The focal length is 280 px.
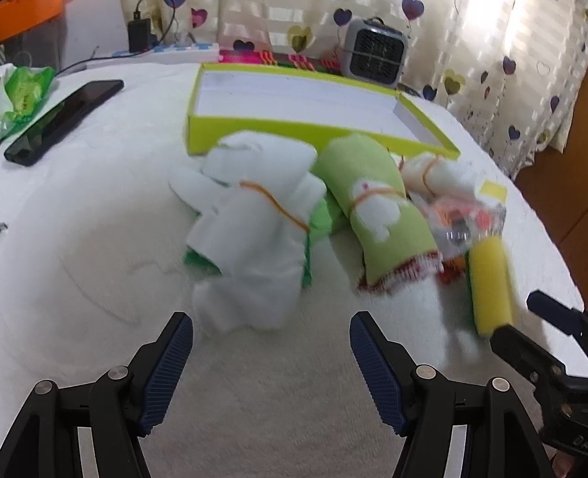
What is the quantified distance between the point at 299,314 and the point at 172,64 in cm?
44.2

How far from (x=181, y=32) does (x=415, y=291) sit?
23.60 inches

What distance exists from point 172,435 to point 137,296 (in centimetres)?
7.6

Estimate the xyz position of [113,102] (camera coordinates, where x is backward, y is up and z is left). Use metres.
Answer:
(-0.246, 0.162, 0.206)

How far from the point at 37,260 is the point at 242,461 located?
170 millimetres

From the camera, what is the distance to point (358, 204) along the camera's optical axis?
163mm

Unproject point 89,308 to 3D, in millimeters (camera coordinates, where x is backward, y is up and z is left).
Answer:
(-118, -38, 110)

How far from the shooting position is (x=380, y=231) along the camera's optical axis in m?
0.15

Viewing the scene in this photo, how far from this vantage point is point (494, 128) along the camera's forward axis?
752 mm

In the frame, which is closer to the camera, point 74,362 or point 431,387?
point 431,387

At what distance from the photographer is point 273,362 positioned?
0.419 feet

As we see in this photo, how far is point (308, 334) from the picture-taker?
141 millimetres

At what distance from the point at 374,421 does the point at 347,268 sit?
0.09 metres

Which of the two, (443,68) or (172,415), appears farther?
(443,68)

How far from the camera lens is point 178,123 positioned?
24.2cm

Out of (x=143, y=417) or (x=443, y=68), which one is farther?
(x=443, y=68)

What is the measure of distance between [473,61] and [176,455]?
0.92 m

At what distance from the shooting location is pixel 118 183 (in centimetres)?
17.8

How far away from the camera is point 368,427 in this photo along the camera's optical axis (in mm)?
114

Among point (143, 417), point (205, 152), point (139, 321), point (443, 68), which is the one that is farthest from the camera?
point (443, 68)

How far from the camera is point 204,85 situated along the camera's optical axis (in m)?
0.29

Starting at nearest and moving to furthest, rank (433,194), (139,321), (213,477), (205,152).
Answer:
(213,477)
(139,321)
(433,194)
(205,152)

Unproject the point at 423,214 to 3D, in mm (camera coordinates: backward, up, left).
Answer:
(-187, 18, -95)
